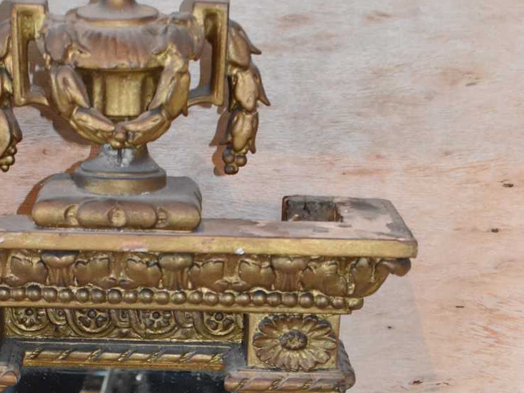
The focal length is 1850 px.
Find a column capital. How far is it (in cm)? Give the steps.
Location: (290, 389)
Edges: (228, 390), (354, 381)
Size in pixels = √((354 - 228)² + (390 - 381)²) = 126 px
Real size ≈ 9.1 cm
Distance = focal length · real size / size in pixels = 1850 · 9.1 / 126 = 133.6 cm
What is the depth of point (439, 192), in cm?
142.3
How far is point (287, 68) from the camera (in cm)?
138.4
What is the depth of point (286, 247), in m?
1.27
